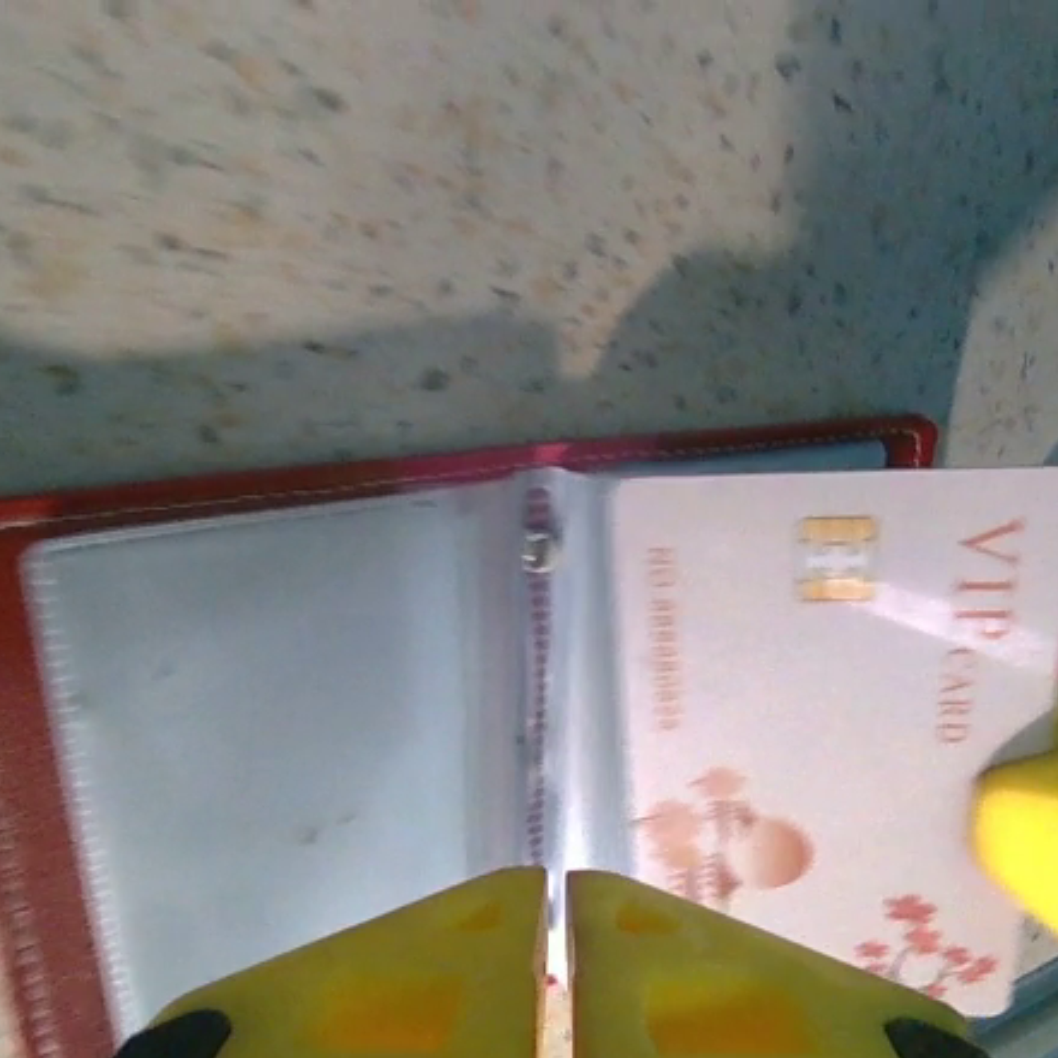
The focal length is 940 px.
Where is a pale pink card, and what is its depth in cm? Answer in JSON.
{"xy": [809, 722], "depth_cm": 12.5}
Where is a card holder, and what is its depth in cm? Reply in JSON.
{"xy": [253, 698], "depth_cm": 12.3}
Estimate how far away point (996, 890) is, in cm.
13.0
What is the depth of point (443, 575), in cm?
13.0
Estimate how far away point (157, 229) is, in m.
0.109
